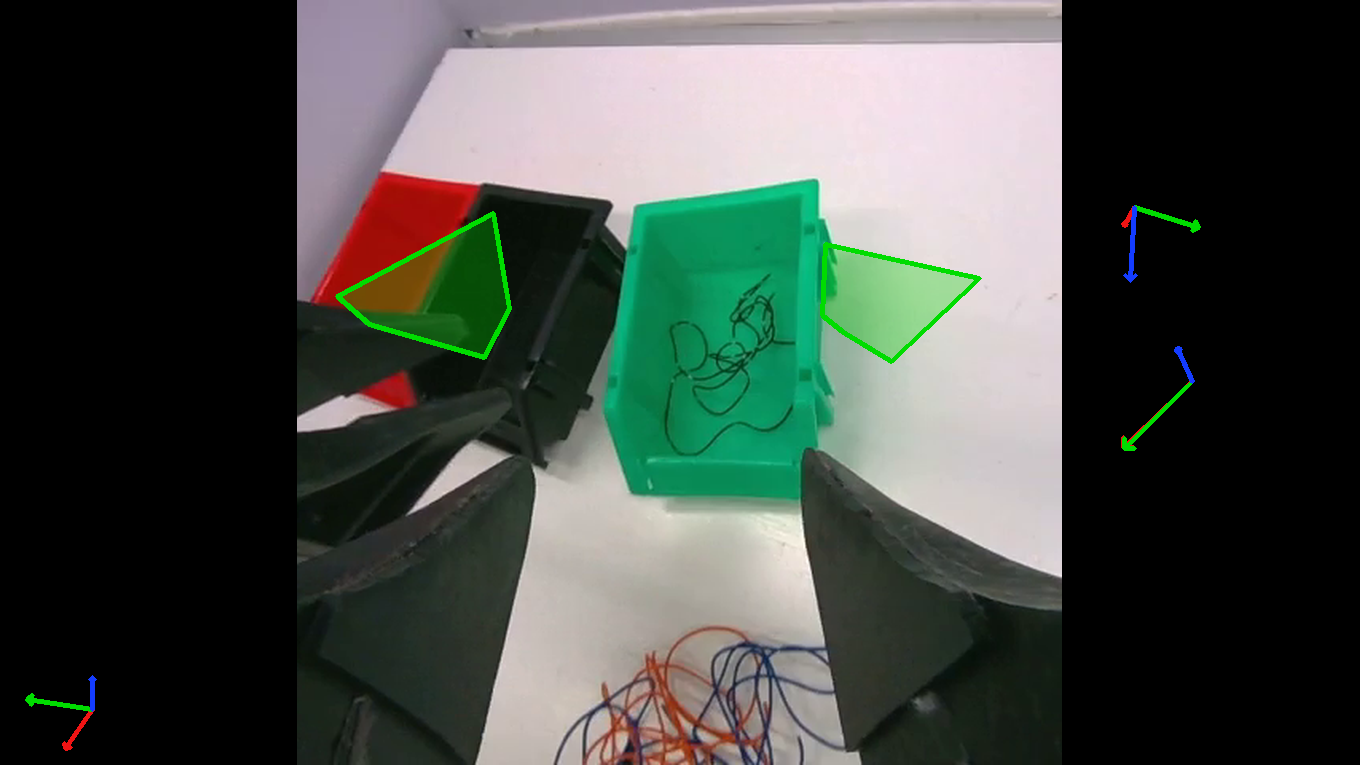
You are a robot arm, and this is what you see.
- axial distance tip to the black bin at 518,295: 31 cm
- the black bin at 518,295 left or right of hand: left
